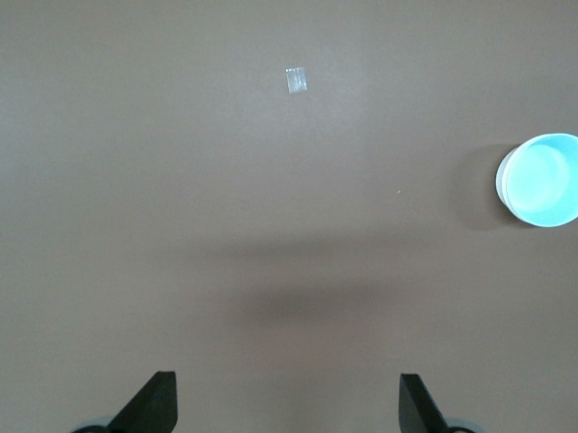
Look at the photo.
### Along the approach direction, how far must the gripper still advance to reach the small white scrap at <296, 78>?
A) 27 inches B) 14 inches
B)

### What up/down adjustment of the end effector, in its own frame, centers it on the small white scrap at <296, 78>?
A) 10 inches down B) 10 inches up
B)

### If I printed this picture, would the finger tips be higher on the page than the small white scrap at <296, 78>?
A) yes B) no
B)

